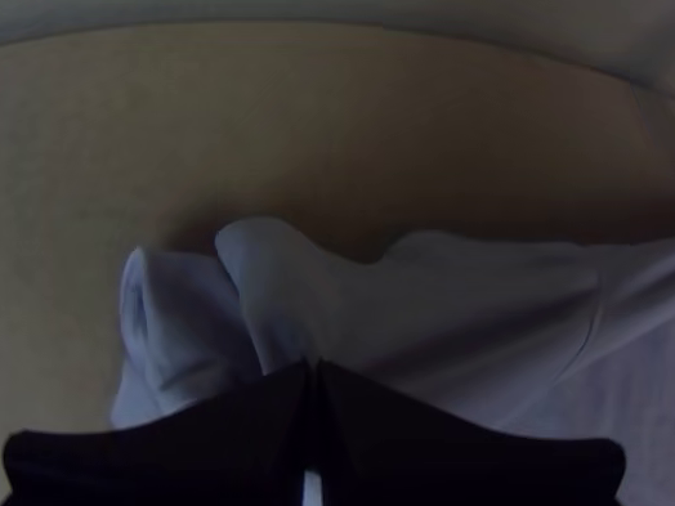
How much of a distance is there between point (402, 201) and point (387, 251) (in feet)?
0.118

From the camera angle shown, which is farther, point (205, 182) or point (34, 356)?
point (205, 182)

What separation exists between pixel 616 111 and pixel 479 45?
0.522 feet

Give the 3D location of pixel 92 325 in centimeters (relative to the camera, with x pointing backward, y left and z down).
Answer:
(-17.8, 11.1, 3.3)

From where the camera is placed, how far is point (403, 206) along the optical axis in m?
0.244

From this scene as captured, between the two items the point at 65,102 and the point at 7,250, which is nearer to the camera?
the point at 7,250

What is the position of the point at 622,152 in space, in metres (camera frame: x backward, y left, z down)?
(-0.331, -0.255, -0.089)

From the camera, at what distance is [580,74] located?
362 millimetres

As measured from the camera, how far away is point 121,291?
18.6 cm

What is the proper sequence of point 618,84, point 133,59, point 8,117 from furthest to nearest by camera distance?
point 618,84
point 133,59
point 8,117

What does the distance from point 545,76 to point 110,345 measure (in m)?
0.381

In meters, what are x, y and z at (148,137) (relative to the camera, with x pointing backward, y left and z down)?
(-0.221, 0.102, -0.063)

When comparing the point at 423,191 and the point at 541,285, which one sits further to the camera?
the point at 423,191

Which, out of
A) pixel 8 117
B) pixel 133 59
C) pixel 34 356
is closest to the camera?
pixel 34 356

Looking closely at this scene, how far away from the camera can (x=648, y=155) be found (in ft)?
1.135

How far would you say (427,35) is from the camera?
314 millimetres

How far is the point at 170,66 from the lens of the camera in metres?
0.243

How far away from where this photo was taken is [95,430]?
161mm

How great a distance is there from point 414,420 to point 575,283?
0.189m

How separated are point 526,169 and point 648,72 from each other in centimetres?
30.1

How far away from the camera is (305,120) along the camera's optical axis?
0.251m

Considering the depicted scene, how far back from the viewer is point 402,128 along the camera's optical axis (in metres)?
0.267
